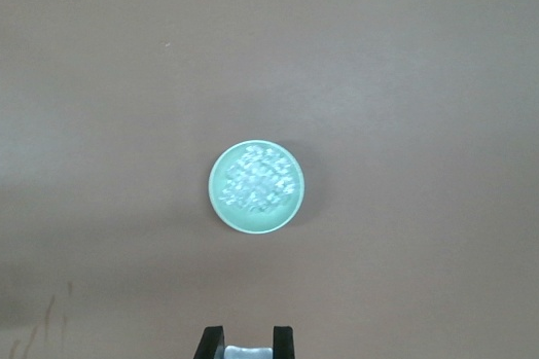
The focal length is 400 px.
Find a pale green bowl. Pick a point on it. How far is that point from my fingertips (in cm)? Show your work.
Where the fingertips would meet: at (247, 348), depth ≈ 16.4 cm
Pale green bowl: at (256, 186), depth ≈ 60.0 cm
Ahead = object depth − fingertip depth = 60.0 − 16.4 = 43.6 cm
Right of the fingertips ≈ -1.5 cm
Down from the fingertips ≈ -8.5 cm
Total distance = √(ahead² + right² + down²) = √(43.6² + (-1.5)² + (-8.5)²) = 44.4 cm
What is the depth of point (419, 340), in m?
0.66
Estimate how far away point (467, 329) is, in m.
0.65
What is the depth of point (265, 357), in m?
0.15
